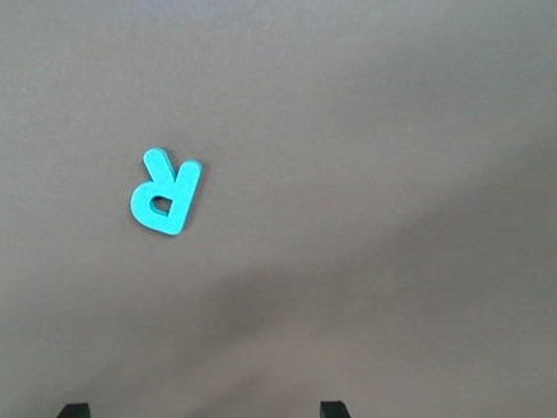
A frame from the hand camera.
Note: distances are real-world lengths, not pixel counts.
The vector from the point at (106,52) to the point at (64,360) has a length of 0.147 metres.
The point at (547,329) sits 0.254 metres from the camera.
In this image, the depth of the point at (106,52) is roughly 0.210 metres.
